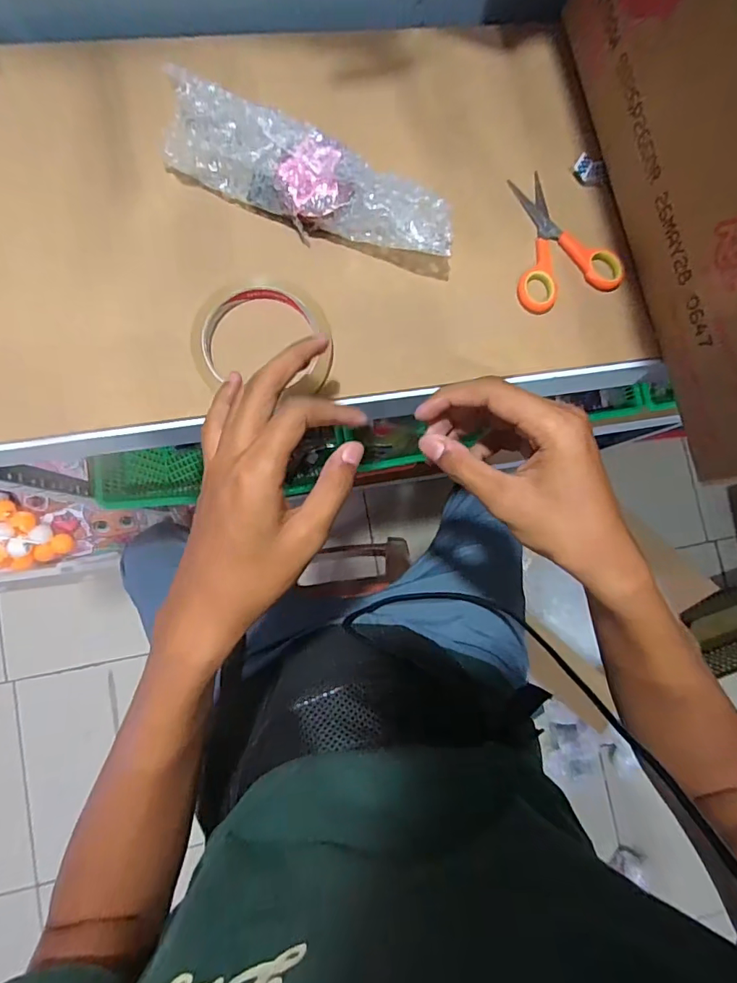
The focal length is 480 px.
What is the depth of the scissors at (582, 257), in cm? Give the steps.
Opposite edges: (536, 172), (536, 315)
True span across the view ≈ 11.1 cm
Span in pixels = 315 - 172 = 143 px
Distance from the camera = focal length × true span / span in pixels = 480 × 11.1 / 143 = 37.3 cm
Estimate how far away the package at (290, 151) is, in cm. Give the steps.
Opposite edges: (174, 111), (452, 249)
True span across the view ≈ 21.1 cm
Span in pixels = √((452 - 174)² + (249 - 111)²) = 310 px
Distance from the camera = focal length × true span / span in pixels = 480 × 21.1 / 310 = 32.7 cm
